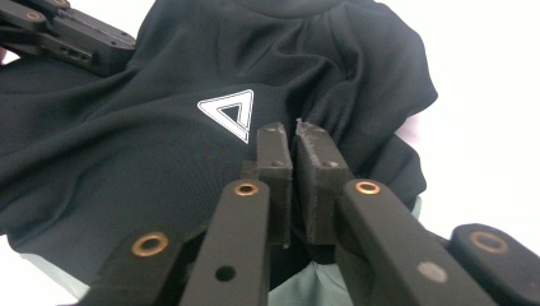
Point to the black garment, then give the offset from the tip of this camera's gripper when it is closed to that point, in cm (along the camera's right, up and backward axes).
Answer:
(127, 147), offset (-7.9, 1.1, -2.5)

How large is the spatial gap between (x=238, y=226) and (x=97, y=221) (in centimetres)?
9.8

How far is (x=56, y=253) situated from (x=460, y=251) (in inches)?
6.09

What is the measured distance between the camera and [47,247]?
4.96 inches

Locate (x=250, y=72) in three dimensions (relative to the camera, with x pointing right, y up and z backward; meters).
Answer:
(-0.010, 0.044, -0.147)

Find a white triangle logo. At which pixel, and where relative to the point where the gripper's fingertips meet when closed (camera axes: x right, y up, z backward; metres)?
(229,111), offset (-0.028, 0.029, -0.025)

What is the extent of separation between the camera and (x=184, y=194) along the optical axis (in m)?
0.12

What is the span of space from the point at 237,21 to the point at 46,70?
0.10 m

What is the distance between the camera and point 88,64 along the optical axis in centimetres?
14.5

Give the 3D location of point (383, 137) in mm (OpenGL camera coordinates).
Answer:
(49, 7, -117)

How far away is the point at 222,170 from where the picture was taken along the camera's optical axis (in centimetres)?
12.6

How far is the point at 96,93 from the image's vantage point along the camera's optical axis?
14.6cm

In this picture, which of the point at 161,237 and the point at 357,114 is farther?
the point at 357,114

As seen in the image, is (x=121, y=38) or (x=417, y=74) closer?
(x=417, y=74)

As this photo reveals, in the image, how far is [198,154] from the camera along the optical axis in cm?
13.0

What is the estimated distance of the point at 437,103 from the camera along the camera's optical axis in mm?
133

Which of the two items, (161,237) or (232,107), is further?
(232,107)

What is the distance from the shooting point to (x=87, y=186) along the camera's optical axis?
0.13m

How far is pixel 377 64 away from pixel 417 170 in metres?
0.06
